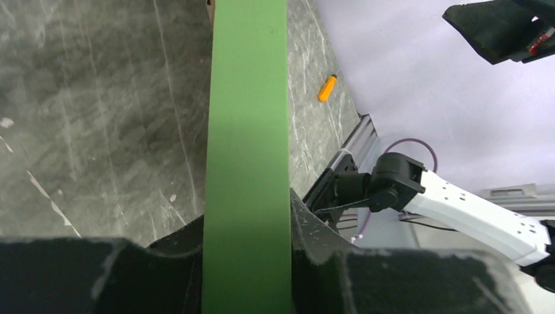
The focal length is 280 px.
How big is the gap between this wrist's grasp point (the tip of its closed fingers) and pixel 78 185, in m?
0.177

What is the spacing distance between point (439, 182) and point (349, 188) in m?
0.140

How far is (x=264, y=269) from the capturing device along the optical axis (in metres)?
0.069

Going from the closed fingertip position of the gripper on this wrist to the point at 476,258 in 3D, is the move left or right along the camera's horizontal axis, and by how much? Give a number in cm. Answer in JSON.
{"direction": "right", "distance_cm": 3.0}

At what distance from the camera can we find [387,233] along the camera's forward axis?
2.352 feet

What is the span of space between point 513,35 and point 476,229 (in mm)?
276

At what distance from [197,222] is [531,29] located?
0.382 m

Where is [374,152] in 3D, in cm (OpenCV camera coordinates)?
(25.0, -1.7, 72.2)

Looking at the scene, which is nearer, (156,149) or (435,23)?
(156,149)

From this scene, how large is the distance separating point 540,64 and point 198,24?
61.2 cm

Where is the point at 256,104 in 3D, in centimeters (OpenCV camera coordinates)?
(-0.6, -1.5, 7.7)

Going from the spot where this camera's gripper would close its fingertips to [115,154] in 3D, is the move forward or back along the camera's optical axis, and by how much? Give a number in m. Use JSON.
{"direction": "forward", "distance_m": 0.107}

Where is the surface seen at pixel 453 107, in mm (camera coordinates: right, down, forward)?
(398, -115, 629)

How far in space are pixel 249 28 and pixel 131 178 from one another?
229 millimetres

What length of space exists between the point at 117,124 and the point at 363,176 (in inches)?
15.05

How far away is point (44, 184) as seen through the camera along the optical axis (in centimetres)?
21.4

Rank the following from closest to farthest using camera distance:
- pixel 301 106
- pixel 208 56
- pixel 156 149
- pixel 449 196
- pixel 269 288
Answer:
pixel 269 288, pixel 156 149, pixel 208 56, pixel 449 196, pixel 301 106

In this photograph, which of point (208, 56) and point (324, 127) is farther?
point (324, 127)

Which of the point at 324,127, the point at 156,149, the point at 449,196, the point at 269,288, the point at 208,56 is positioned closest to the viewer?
the point at 269,288

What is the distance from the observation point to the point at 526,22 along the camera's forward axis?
0.295 meters

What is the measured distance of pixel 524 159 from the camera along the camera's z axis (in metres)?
0.614

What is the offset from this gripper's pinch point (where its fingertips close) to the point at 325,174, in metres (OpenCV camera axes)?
(0.097, 0.013, 0.379)

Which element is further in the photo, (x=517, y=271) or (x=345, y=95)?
(x=345, y=95)

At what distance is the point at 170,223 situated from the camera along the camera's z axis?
285mm

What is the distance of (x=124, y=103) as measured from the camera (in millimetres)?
268

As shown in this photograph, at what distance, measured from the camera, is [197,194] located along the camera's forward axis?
1.030ft

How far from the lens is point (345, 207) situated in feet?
1.681
